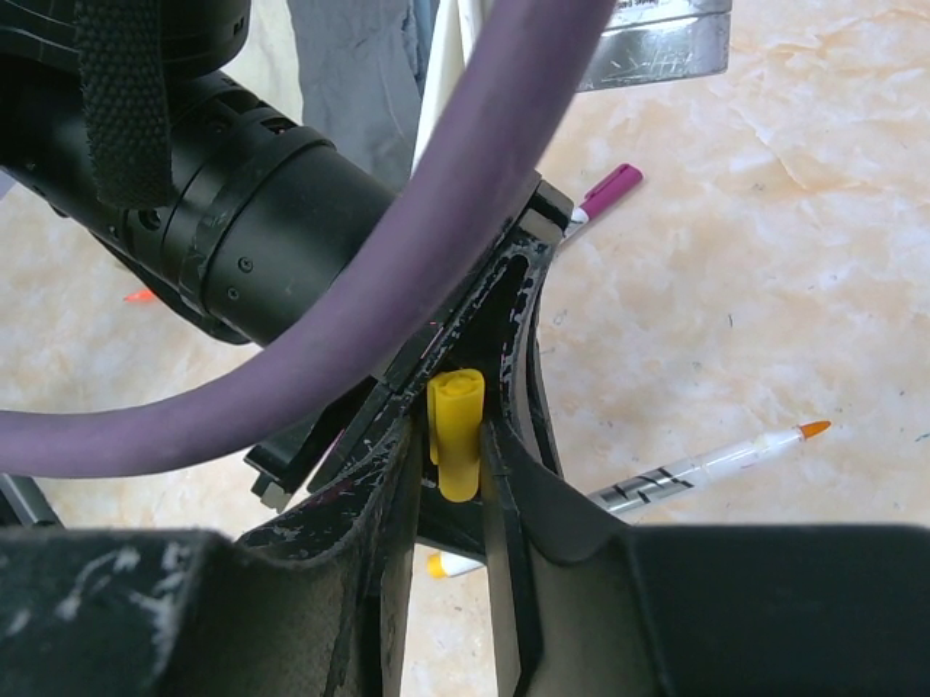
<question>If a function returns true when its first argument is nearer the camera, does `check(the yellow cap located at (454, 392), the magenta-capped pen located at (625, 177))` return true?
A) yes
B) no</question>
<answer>A)</answer>
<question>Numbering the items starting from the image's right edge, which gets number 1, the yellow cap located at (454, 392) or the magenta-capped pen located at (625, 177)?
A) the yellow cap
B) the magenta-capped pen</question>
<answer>B)</answer>
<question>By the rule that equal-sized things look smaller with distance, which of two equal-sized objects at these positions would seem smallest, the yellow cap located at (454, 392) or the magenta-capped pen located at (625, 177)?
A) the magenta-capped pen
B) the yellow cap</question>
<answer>A)</answer>
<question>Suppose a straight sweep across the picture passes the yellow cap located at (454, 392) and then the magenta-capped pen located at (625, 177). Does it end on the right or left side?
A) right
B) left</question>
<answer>A)</answer>
